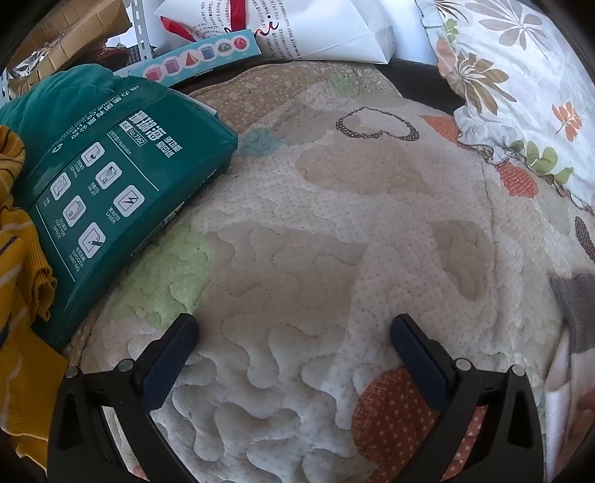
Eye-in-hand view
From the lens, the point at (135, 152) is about 0.137 meters away.
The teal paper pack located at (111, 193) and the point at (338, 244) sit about 0.165 meters from each other.
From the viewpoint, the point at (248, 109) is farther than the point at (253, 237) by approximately 0.099 meters.
